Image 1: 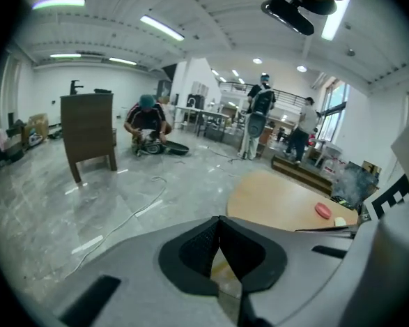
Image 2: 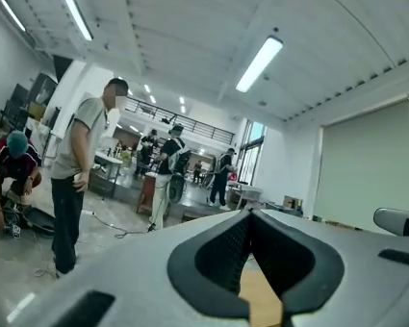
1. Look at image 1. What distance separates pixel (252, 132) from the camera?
~1.79 meters
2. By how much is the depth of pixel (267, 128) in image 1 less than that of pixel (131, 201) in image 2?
1.08 meters
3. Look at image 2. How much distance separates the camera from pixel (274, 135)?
~3.83 meters
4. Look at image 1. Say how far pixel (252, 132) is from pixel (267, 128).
~0.52 meters
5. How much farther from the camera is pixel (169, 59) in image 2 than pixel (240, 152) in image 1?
0.32 meters
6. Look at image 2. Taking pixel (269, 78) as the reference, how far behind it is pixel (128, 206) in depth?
~0.91 meters
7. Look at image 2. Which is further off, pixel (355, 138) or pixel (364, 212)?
pixel (355, 138)
